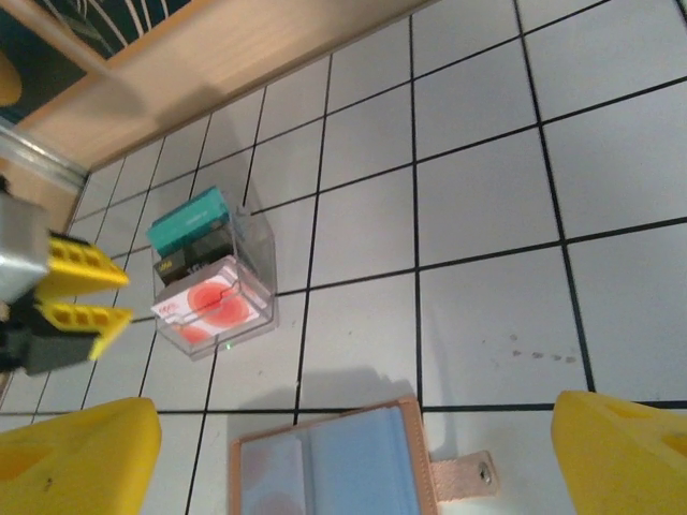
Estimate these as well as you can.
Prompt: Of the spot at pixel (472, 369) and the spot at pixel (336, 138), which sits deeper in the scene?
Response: The spot at pixel (336, 138).

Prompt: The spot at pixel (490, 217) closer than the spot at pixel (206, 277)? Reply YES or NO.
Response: YES.

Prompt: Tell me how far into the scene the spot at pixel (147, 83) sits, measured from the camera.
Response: 60.0 cm.

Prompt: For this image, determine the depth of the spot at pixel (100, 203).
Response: 66.6 cm.

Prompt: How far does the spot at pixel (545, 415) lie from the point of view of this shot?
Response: 23.5 cm.

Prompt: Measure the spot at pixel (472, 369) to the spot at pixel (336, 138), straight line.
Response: 26.6 cm.

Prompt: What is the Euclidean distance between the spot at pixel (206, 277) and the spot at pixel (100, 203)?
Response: 42.8 cm.

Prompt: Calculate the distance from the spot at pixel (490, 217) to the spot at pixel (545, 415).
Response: 13.7 cm.

